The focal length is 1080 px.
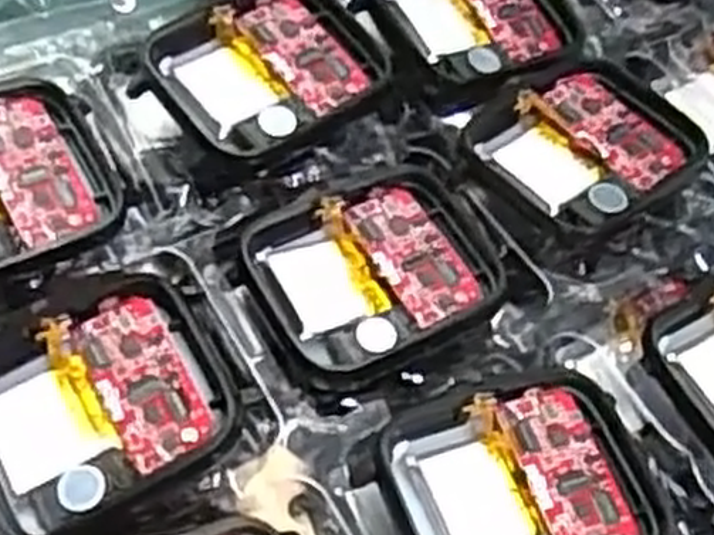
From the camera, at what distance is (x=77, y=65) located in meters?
0.21

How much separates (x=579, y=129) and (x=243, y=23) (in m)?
0.07

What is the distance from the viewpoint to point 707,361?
0.20 m

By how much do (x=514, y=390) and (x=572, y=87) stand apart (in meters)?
0.07

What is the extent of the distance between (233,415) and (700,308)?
9.1 cm

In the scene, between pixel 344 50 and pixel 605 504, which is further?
pixel 344 50

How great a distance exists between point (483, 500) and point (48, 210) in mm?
93

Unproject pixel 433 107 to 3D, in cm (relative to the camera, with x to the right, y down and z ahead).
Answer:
(1.6, -3.3, 22.0)

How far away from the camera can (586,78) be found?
0.22m

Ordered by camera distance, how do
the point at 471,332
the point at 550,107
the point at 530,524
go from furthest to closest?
the point at 550,107 → the point at 471,332 → the point at 530,524

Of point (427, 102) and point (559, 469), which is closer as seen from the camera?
point (559, 469)

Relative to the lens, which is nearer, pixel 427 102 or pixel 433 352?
pixel 433 352

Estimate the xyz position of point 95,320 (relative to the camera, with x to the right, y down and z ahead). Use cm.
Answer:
(-4.4, 0.9, 18.4)

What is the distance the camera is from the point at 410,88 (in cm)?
21.9

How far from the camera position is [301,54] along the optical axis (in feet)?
0.72

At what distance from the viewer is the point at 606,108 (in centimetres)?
22.0

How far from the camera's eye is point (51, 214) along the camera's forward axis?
0.20 metres

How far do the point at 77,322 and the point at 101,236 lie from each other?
0.02 metres

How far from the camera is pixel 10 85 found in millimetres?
205

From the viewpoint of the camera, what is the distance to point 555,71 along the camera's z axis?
22.4 cm

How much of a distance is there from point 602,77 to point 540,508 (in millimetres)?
96

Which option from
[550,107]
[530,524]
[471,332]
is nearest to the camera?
[530,524]

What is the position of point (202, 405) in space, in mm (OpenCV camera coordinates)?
(-25, 23, 177)
